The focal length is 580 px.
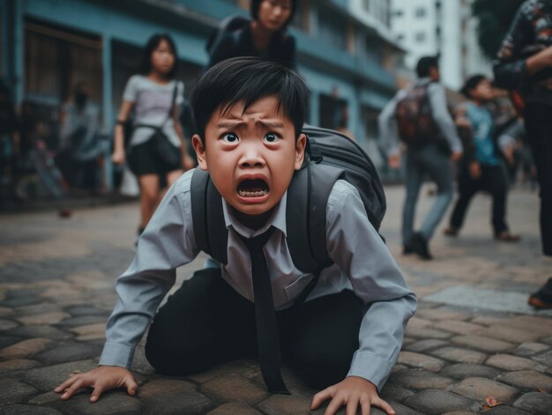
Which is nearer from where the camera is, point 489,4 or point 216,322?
point 216,322

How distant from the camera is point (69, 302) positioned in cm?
335

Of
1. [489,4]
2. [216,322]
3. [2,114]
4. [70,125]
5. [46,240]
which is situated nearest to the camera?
[216,322]

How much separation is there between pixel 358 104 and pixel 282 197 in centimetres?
2707

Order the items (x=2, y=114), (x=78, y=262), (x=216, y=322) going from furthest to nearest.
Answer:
(x=2, y=114) → (x=78, y=262) → (x=216, y=322)

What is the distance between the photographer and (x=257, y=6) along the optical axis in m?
3.55

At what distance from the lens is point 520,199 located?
1326 cm

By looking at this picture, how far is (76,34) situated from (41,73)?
147 centimetres

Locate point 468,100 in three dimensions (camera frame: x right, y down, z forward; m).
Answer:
(2.25, -1.24, 6.72)

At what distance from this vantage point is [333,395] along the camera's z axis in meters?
1.78

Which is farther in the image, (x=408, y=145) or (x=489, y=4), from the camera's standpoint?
(x=489, y=4)

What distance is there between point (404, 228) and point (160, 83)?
260 cm

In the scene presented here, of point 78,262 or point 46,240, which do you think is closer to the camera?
point 78,262

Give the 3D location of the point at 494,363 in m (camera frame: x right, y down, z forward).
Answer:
(0.87, 0.63, 2.31)

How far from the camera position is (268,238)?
190 centimetres

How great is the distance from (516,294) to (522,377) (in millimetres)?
1553

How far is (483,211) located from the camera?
10.6m

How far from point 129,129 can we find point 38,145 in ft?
22.1

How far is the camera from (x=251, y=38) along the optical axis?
3.58 metres

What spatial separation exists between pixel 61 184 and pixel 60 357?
9.85 metres

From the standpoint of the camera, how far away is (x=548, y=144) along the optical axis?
3.03 metres

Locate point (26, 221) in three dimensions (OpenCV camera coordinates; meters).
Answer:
(-3.62, 0.21, 8.38)

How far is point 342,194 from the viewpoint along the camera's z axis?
6.04 feet
